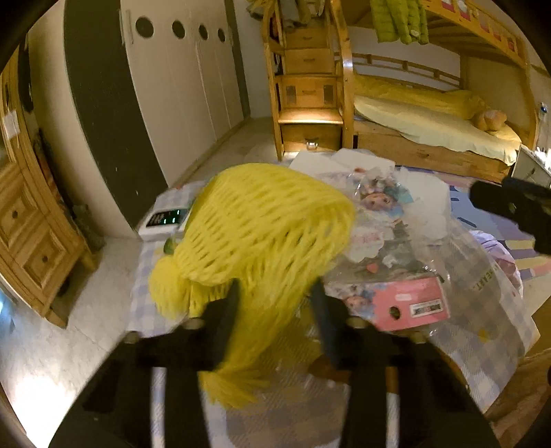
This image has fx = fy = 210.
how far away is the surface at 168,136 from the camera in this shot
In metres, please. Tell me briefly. Maybe 1.08 m.
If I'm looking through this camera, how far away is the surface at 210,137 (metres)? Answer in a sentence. The surface at 210,137 sits about 1.58 m away.
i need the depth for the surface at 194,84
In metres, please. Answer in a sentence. It's about 1.22 m away.
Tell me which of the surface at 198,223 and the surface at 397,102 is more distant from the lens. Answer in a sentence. I'd go with the surface at 397,102.
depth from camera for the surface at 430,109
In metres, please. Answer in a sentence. It's about 1.32 m away.
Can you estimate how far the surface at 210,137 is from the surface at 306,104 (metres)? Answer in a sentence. The distance is about 0.82 m.
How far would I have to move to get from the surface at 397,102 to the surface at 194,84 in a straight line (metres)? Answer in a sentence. It's about 1.62 m.
